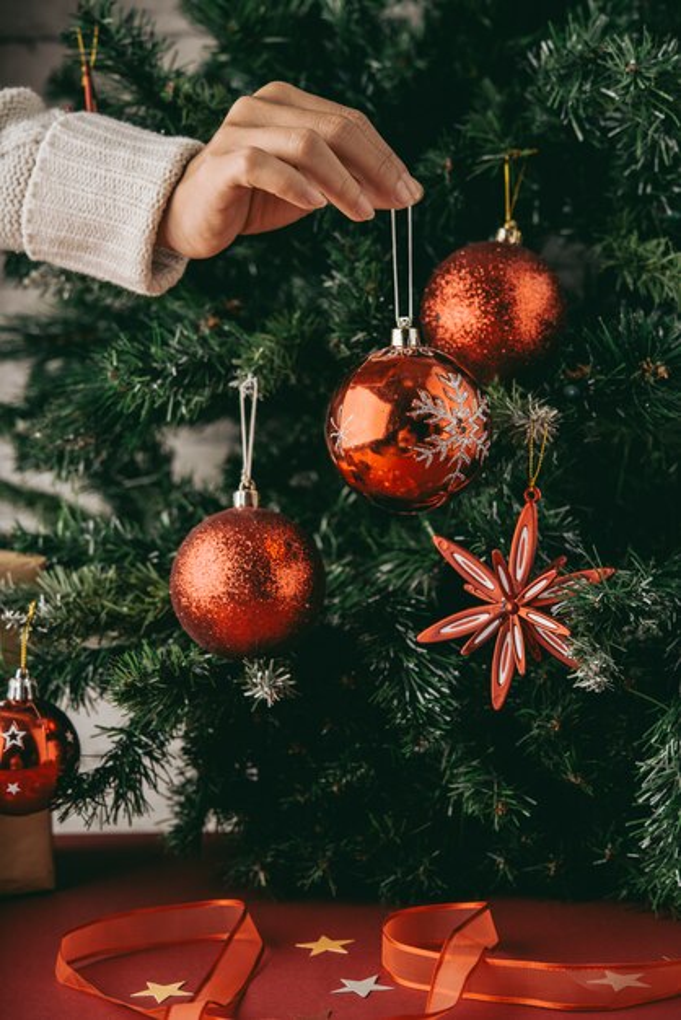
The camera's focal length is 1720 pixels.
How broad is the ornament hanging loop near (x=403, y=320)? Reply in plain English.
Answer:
1.0 centimeters or so.
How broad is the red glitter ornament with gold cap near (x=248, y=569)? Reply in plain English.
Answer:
7.6 centimeters or so.
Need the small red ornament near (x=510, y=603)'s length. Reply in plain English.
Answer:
Probably 11.2 centimeters.
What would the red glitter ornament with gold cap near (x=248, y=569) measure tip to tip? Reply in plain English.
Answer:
around 14.0 centimeters
